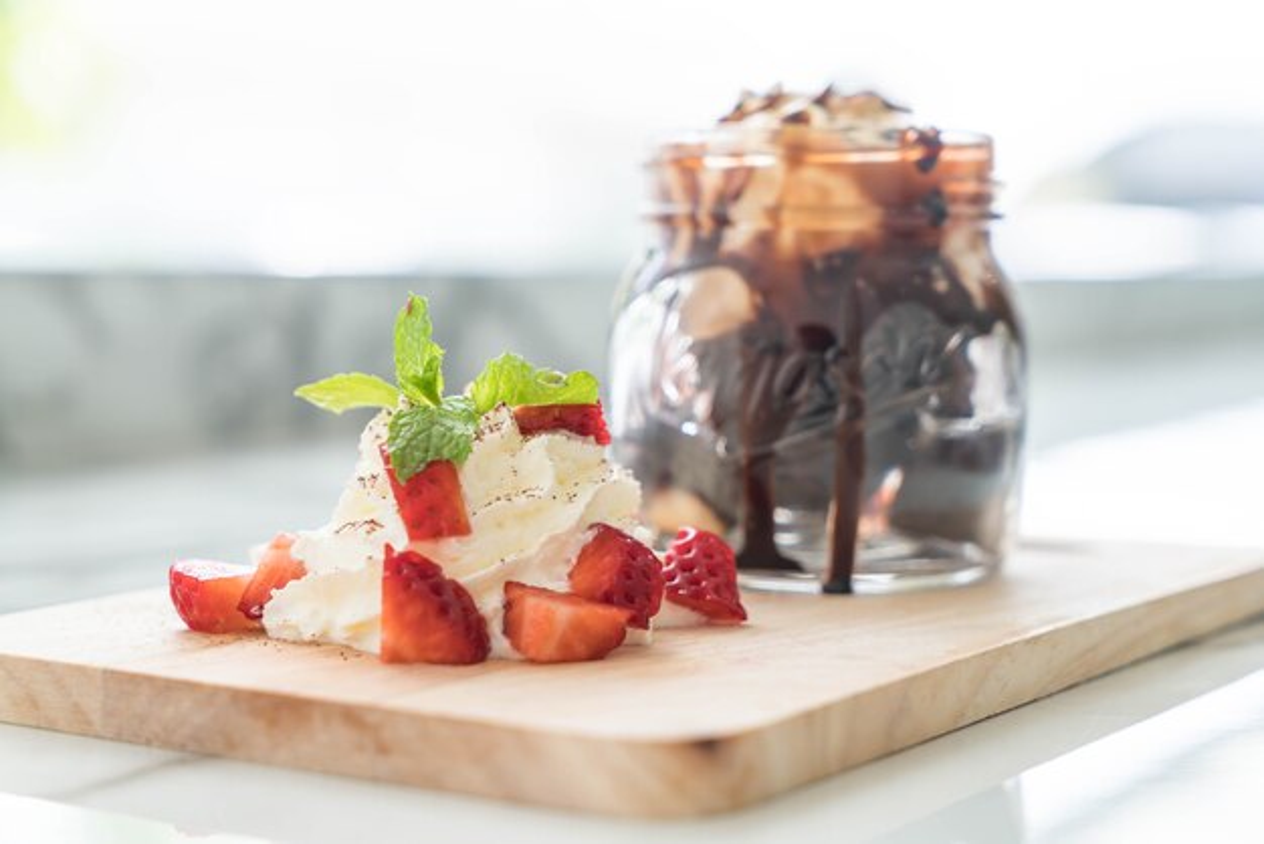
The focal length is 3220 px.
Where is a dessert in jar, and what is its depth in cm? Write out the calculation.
Pixel: (824, 348)
Opposite edges: (780, 93), (865, 586)
Apparent span = sqrt((865 - 780)**2 + (586 - 93)**2) = 500 px
Real span ~ 10.4 cm
Distance from the camera = focal length * real span / apparent span = 3220 * 10.4 / 500 = 67.0 cm
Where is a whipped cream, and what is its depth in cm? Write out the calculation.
Pixel: (497, 544)
Opposite edges: (267, 604), (626, 471)
Apparent span = sqrt((626 - 267)**2 + (604 - 471)**2) = 383 px
Real span ~ 7.1 cm
Distance from the camera = focal length * real span / apparent span = 3220 * 7.1 / 383 = 59.7 cm
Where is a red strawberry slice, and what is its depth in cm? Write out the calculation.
Pixel: (560, 624)
Opposite edges: (505, 614), (624, 637)
Apparent span = sqrt((624 - 505)**2 + (637 - 614)**2) = 121 px
Real span ~ 2.1 cm
Distance from the camera = focal length * real span / apparent span = 3220 * 2.1 / 121 = 55.9 cm
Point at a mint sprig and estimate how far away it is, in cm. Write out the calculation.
Pixel: (425, 394)
Opposite edges: (295, 394), (594, 390)
Apparent span = sqrt((594 - 295)**2 + (394 - 390)**2) = 299 px
Real span ~ 5.6 cm
Distance from the camera = focal length * real span / apparent span = 3220 * 5.6 / 299 = 60.3 cm
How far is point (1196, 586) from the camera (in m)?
0.664
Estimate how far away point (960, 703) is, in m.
0.566
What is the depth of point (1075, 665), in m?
0.607
